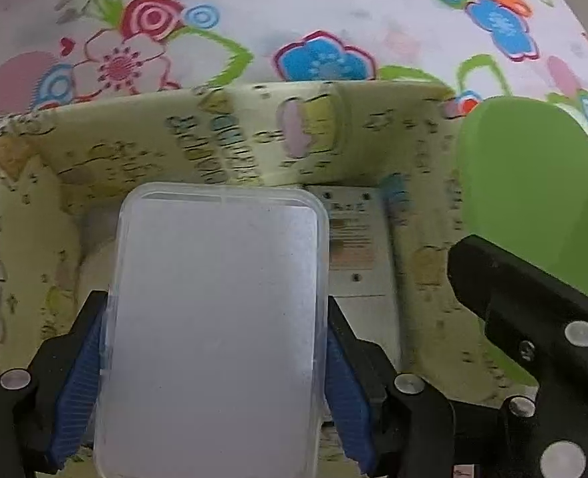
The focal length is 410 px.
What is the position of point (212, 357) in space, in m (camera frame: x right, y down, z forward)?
(-0.019, 0.029, 0.096)

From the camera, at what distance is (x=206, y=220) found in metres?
0.105

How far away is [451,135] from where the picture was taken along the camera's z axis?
0.165 metres

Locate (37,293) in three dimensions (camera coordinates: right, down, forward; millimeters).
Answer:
(-102, 25, 142)

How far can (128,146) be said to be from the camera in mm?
153

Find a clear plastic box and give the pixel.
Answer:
[215,330]

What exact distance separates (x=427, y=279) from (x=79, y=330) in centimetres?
15.5

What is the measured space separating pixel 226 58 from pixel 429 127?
15.6cm

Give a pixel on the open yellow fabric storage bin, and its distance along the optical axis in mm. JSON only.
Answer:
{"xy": [18, 223], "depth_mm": 132}

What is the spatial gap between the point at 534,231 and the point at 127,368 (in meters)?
0.119

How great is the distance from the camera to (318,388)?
99 mm

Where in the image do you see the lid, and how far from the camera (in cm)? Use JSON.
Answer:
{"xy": [539, 196], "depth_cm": 11.1}

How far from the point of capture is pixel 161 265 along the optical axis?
101 millimetres

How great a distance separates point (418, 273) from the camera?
198 mm

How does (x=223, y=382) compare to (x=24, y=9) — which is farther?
(x=24, y=9)

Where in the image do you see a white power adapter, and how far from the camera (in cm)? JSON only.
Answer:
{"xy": [359, 257], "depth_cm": 20.9}

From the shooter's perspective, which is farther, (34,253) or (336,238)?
(336,238)

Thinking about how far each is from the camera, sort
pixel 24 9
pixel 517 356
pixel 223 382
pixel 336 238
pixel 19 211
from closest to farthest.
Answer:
pixel 517 356 < pixel 223 382 < pixel 19 211 < pixel 336 238 < pixel 24 9

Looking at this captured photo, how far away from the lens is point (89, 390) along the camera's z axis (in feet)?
0.275

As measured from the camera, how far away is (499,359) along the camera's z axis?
106mm
